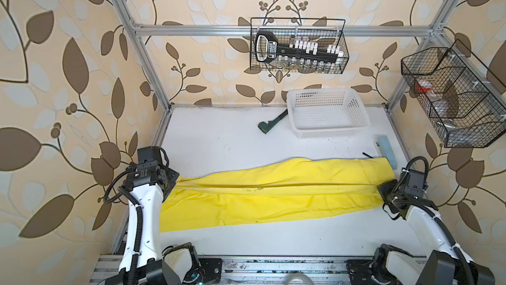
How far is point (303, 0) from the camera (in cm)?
86.5
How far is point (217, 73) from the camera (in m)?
1.111
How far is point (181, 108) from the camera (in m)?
1.229
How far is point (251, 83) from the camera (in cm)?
115.4
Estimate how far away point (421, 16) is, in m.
0.908
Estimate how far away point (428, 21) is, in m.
0.916
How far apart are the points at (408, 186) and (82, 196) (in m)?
0.957
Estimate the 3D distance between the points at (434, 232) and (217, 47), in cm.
95.2
